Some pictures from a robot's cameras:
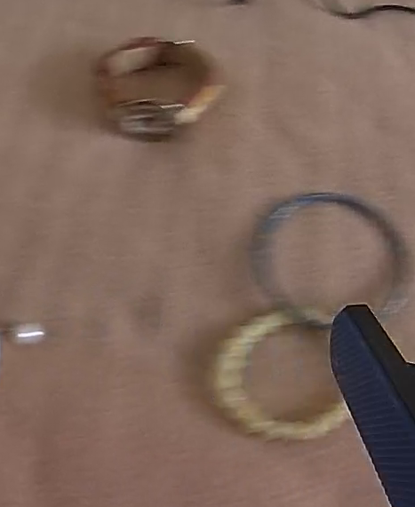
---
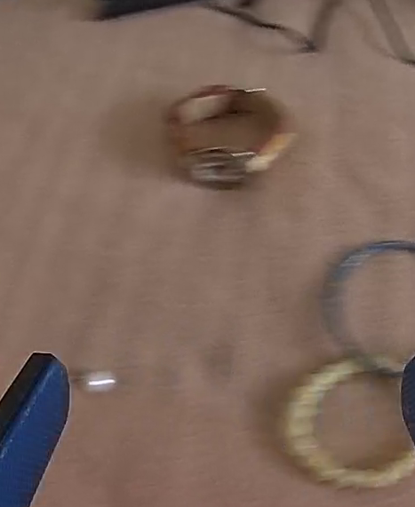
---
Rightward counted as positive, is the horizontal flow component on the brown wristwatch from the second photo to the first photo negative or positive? negative
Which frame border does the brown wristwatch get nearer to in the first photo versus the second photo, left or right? left
